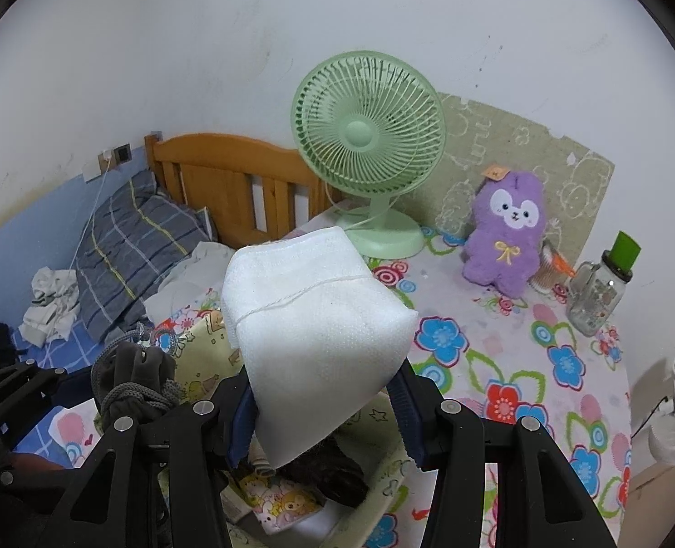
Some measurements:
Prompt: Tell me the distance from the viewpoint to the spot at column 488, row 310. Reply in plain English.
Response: The distance from the camera to the spot at column 488, row 310 comes out to 388 mm.

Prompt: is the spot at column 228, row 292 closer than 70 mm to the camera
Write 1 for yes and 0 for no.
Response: 0

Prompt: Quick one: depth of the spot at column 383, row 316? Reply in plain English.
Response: From the lens, the spot at column 383, row 316 is about 94 mm away.

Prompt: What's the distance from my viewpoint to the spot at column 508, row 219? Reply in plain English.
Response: The spot at column 508, row 219 lies at roughly 389 mm from the camera.

